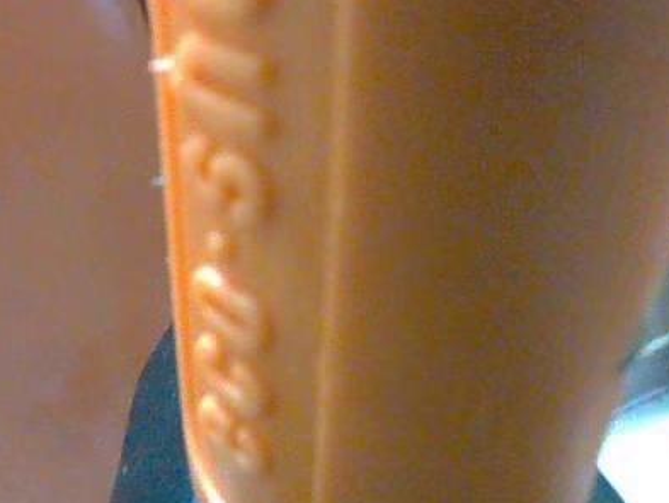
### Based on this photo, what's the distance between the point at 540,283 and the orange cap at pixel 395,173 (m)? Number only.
0.014

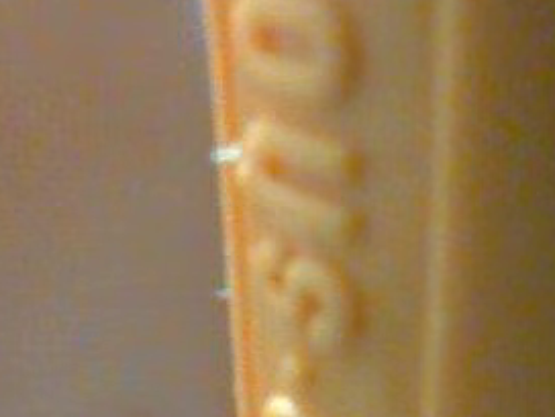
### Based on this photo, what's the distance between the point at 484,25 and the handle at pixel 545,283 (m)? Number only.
0.015

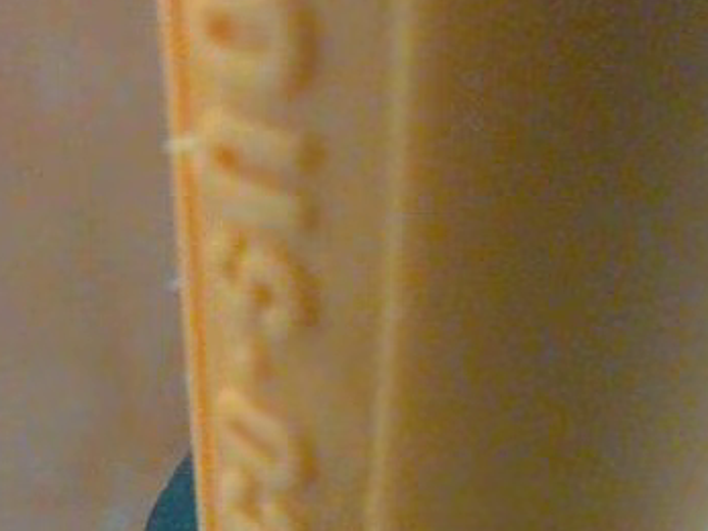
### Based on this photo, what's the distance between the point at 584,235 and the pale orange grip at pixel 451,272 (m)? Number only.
0.008

